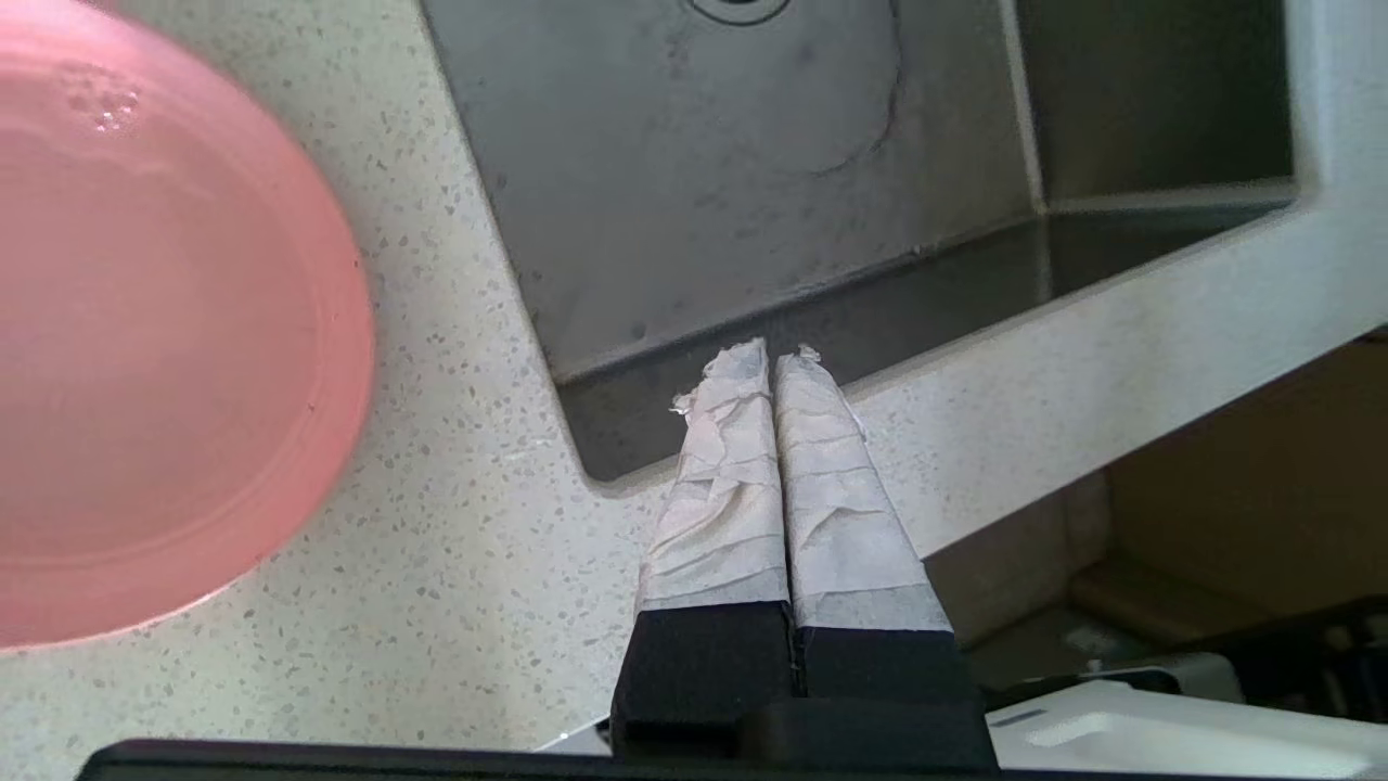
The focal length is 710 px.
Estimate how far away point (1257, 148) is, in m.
0.467
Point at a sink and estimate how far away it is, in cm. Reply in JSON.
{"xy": [759, 163], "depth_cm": 54.9}
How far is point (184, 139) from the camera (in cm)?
22.8
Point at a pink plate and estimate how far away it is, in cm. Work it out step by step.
Position in the image: (153, 347)
Opposite edges: (187, 54), (187, 606)
Size in the image = 606 - 54 = 552 px
Physical size: about 17.3 cm
Distance = focal length * physical size / size in the image = 710 * 17.3 / 552 = 22.3 cm
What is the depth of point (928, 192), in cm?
59.8
